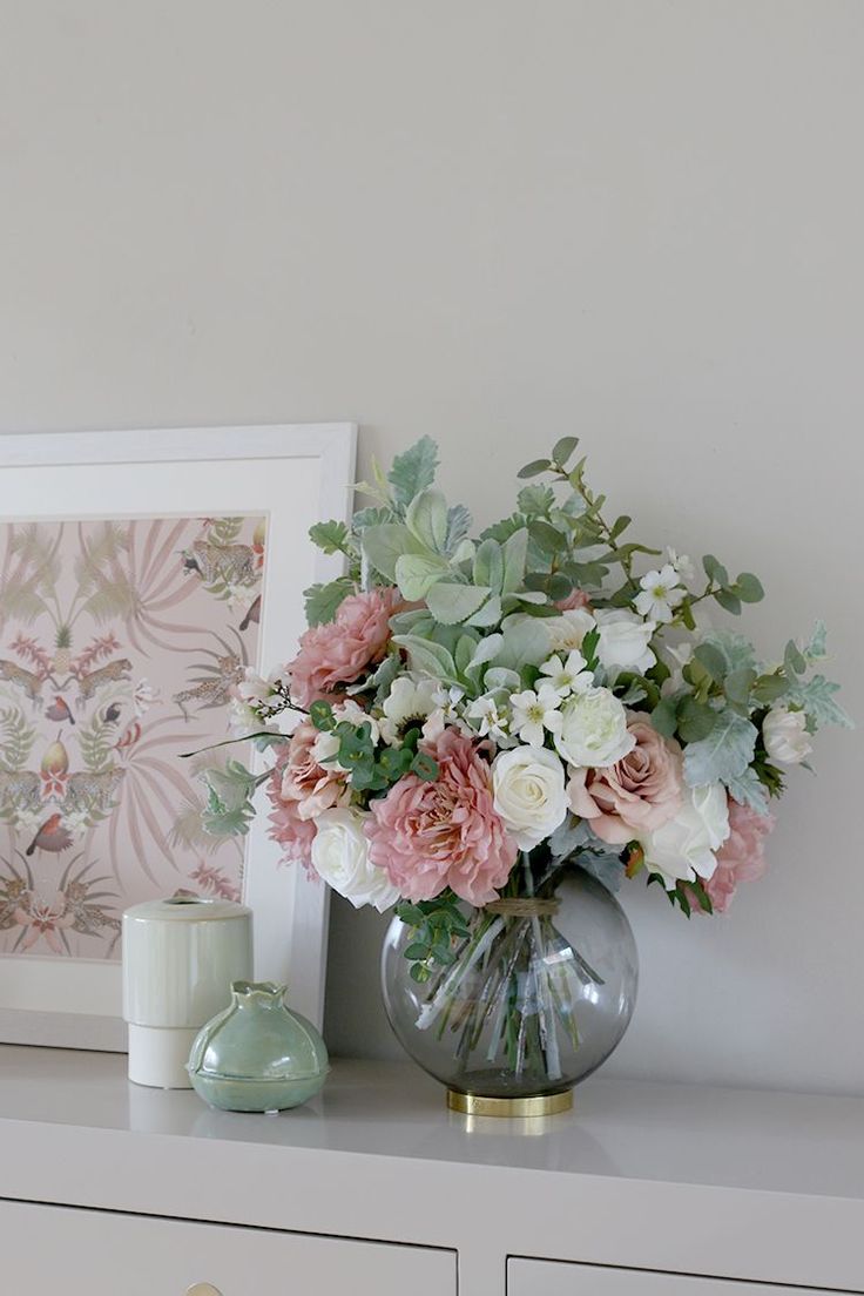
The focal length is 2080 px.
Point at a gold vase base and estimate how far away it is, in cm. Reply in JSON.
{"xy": [510, 1105], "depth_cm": 160.2}
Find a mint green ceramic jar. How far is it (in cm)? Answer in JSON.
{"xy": [258, 1054], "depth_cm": 160.7}
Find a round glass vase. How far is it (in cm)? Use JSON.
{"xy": [518, 998], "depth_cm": 159.2}
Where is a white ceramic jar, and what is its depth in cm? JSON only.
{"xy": [179, 979], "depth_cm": 168.9}
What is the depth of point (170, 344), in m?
1.929
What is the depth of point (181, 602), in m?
1.878
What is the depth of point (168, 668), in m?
1.877
